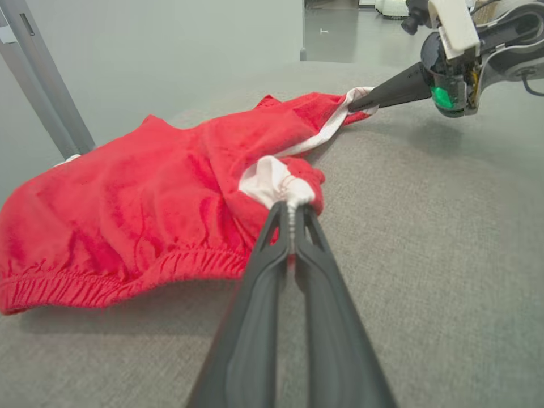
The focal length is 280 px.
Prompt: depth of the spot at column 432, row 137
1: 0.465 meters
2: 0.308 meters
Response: 2

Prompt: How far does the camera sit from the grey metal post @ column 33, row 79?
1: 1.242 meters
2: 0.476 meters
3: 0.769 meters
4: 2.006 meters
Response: 2

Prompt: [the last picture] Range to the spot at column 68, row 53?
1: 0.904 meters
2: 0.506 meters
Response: 2

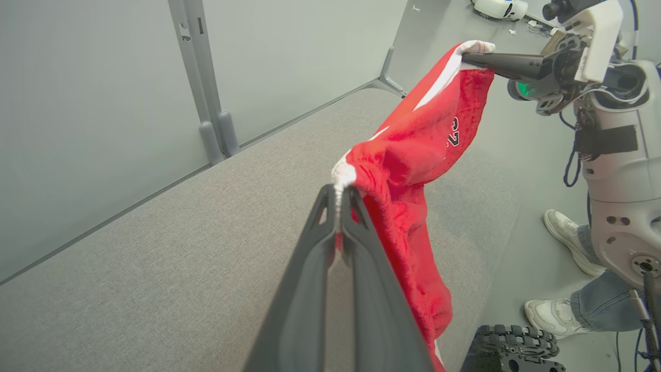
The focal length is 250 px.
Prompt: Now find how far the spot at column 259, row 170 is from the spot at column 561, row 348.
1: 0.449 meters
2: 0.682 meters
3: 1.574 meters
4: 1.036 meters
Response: 4

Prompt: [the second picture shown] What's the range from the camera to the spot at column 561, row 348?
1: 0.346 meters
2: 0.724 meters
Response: 2

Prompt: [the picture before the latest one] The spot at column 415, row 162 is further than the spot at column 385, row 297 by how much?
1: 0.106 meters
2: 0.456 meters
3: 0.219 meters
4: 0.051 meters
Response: 1

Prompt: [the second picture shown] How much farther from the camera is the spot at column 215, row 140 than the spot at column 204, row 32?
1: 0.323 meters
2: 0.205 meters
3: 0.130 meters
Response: 2

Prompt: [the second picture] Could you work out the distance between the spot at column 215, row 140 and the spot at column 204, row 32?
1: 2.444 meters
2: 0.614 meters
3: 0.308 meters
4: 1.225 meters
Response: 3

